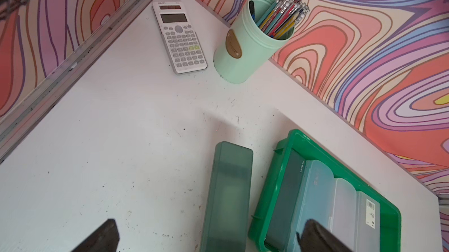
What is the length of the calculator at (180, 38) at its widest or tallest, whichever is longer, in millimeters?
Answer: 172
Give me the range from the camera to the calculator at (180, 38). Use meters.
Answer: 0.43
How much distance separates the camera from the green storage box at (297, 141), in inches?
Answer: 17
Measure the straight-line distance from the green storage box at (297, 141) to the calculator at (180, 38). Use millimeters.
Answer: 347
